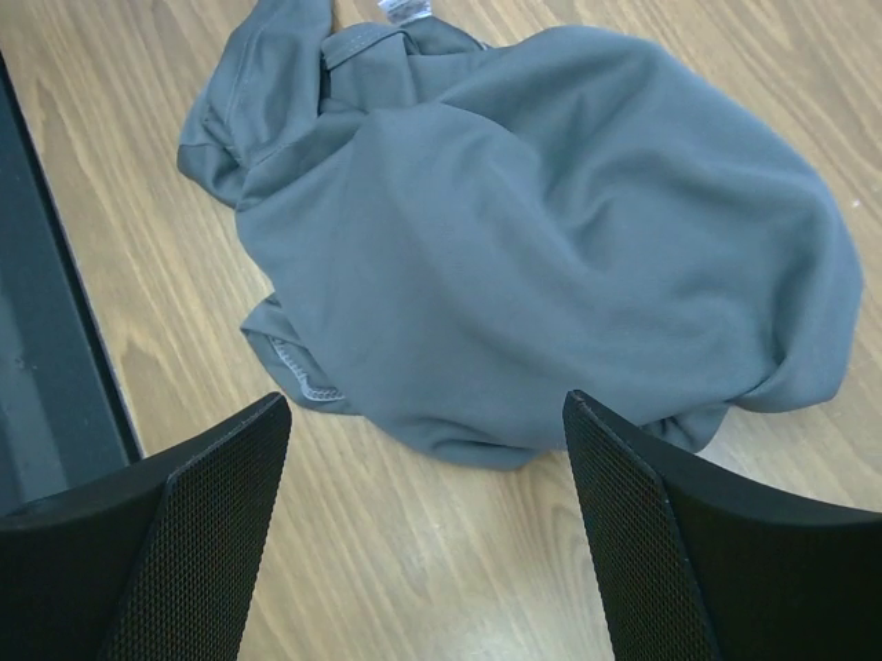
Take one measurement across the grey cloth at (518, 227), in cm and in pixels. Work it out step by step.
Real span ≈ 19.4 cm
Edges: (494, 467), (539, 33)
Span in the image = √((539 - 494)² + (467 - 33)²) = 436 px
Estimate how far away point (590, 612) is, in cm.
24.3
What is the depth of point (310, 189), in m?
0.261
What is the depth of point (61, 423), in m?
0.305
